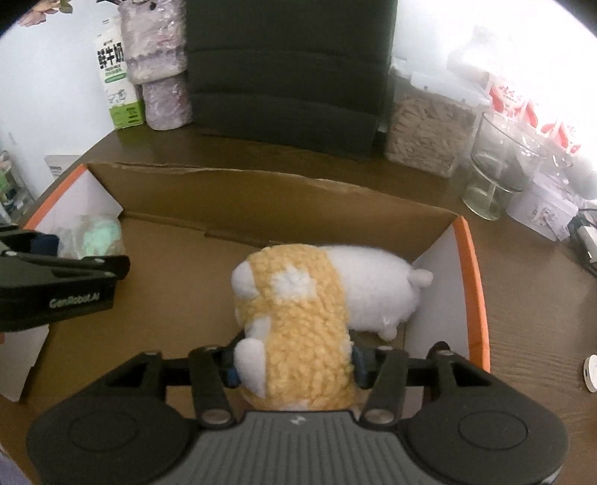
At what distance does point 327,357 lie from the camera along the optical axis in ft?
0.335

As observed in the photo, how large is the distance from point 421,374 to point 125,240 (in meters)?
0.264

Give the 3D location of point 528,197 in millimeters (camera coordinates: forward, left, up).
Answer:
(243, -278, 86)

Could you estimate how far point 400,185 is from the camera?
0.960 ft

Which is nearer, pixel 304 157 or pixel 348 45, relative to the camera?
pixel 348 45

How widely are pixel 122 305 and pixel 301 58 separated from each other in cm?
30.0

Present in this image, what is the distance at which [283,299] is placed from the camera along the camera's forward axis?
119 mm

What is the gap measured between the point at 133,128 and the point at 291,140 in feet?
1.028

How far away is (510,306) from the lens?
0.199m

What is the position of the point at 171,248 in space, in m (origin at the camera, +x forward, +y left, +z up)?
(0.223, 0.111, 0.018)

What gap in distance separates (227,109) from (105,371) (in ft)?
1.085

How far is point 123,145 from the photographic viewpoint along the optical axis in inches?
13.88

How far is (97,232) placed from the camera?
171 mm

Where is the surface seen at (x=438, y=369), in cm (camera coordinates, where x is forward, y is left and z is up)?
(7.5, -4.4, -3.1)

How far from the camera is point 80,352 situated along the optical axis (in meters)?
0.163

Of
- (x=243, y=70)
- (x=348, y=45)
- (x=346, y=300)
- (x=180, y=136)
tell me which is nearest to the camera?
(x=346, y=300)

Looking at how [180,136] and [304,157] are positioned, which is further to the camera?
[180,136]

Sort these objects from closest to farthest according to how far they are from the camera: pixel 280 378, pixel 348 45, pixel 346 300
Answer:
1. pixel 280 378
2. pixel 346 300
3. pixel 348 45

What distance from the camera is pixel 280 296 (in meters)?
0.120

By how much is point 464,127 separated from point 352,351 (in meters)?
0.286

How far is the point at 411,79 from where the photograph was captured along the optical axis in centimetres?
21.7

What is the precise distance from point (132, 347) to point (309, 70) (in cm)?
31.5
